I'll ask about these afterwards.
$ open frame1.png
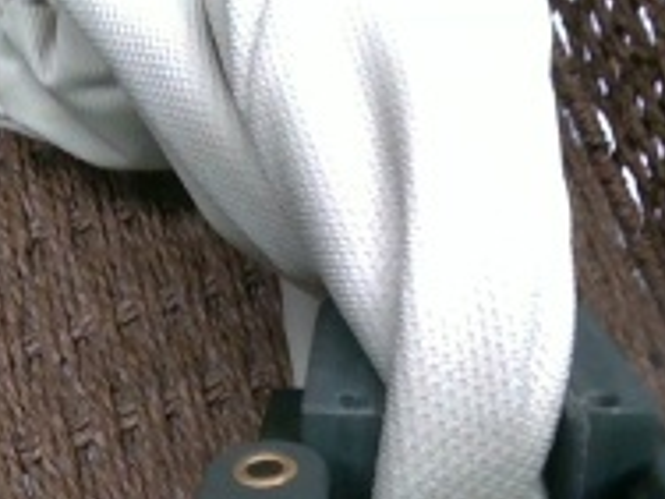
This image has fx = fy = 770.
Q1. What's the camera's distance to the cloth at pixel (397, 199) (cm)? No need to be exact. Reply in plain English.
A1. The distance between the camera and the cloth at pixel (397, 199) comes out to 8 centimetres.

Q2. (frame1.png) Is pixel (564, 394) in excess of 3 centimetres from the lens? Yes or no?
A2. Yes.

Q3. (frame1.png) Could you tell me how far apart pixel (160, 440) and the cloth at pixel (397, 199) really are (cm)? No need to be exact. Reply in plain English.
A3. Pixel (160, 440) and the cloth at pixel (397, 199) are 12 centimetres apart.

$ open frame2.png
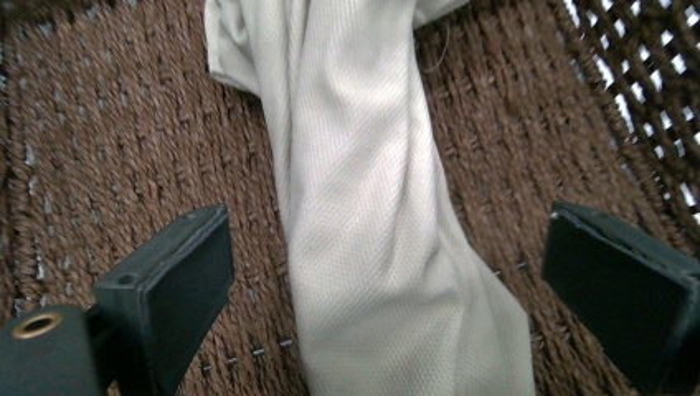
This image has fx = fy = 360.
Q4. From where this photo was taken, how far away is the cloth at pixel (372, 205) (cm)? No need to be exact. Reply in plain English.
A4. The cloth at pixel (372, 205) sits 9 centimetres from the camera.

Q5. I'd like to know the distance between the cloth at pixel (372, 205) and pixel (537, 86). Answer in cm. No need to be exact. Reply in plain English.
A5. A string stretched from the cloth at pixel (372, 205) to pixel (537, 86) would measure 11 centimetres.

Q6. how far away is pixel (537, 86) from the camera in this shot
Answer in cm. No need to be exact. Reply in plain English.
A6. The distance between the lens and pixel (537, 86) is 15 centimetres.

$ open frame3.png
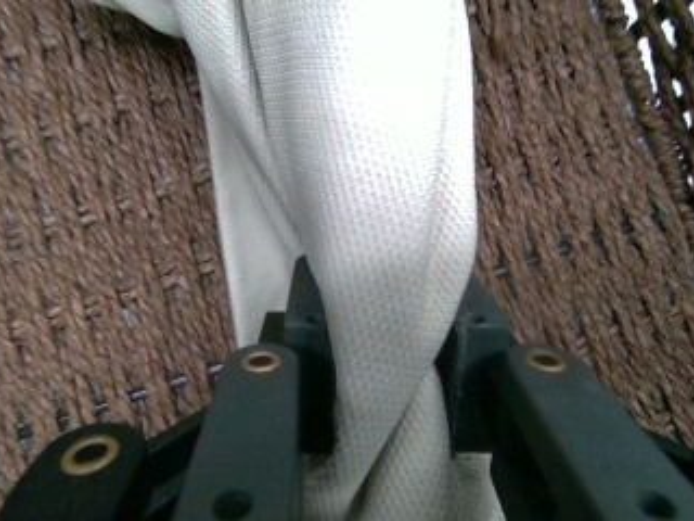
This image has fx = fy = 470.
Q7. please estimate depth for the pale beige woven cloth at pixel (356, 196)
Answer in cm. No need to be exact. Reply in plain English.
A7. The distance between the camera and the pale beige woven cloth at pixel (356, 196) comes out to 8 centimetres.

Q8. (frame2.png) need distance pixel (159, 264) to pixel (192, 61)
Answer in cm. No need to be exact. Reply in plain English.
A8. The Euclidean distance from pixel (159, 264) to pixel (192, 61) measures 13 centimetres.

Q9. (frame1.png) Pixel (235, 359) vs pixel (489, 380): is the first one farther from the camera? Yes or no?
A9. Yes.

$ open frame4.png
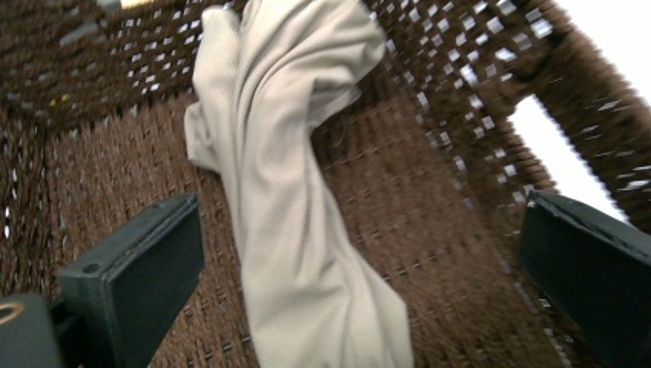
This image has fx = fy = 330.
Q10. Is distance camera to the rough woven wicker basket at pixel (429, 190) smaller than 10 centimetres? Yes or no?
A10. No.

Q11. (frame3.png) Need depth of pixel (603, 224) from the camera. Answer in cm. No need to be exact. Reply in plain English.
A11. The picture puts pixel (603, 224) at a depth of 14 centimetres.

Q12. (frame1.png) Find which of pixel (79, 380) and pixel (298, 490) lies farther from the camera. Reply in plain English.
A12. Between pixel (79, 380) and pixel (298, 490), the object deeper in the scene is pixel (79, 380).

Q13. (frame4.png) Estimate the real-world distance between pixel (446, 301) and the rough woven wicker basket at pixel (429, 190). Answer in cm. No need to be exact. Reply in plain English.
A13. The actual distance between pixel (446, 301) and the rough woven wicker basket at pixel (429, 190) is close to 6 centimetres.

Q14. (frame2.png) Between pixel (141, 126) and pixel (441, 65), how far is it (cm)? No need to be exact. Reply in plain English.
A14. Between pixel (441, 65) and pixel (141, 126), the distance is 14 centimetres.

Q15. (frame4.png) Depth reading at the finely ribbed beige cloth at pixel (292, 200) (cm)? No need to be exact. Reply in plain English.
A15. Seen from the camera, the finely ribbed beige cloth at pixel (292, 200) lies at a depth of 15 centimetres.

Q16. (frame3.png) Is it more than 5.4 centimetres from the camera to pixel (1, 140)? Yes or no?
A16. Yes.

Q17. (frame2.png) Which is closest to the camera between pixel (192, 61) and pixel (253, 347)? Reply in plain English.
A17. Of pixel (192, 61) and pixel (253, 347), the shallower in depth is pixel (253, 347).

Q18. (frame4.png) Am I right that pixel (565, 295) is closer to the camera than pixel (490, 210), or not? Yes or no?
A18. Yes.

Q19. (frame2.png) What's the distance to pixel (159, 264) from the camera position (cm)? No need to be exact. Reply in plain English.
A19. The distance between the lens and pixel (159, 264) is 6 centimetres.

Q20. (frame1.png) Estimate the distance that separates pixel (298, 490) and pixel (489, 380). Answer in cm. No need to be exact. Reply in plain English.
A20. The distance of pixel (298, 490) from pixel (489, 380) is about 2 centimetres.

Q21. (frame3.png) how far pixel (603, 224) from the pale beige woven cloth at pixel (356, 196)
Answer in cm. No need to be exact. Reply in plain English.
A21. As the crow flies, pixel (603, 224) to the pale beige woven cloth at pixel (356, 196) is 10 centimetres.

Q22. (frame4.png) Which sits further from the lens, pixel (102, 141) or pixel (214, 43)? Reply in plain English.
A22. Checking pixel (214, 43) against pixel (102, 141), the farther from the camera turns out to be pixel (102, 141).

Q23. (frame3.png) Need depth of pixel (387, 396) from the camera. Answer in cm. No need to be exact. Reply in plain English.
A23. In camera coordinates, pixel (387, 396) has a depth of 8 centimetres.

